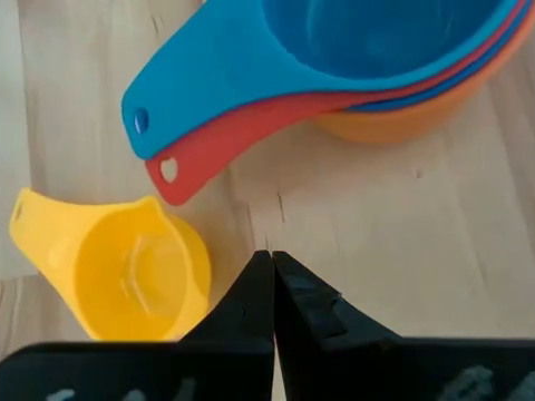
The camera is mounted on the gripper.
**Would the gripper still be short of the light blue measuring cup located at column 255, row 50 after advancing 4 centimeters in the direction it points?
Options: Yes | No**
No

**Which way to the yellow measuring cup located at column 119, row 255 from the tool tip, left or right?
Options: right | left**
left

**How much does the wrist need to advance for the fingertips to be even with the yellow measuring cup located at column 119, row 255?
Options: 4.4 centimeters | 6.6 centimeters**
6.6 centimeters

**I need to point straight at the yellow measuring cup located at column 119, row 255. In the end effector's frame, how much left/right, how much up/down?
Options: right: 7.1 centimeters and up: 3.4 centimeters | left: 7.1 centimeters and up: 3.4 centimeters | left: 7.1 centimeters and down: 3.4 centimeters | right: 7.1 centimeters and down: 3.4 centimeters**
left: 7.1 centimeters and down: 3.4 centimeters

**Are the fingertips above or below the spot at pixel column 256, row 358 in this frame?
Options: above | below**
above

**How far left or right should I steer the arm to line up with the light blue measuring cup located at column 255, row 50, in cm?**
left: 0.6 centimeters

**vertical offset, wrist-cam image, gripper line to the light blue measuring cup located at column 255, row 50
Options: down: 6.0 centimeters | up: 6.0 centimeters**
up: 6.0 centimeters

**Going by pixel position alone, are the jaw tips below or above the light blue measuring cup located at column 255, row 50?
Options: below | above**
below

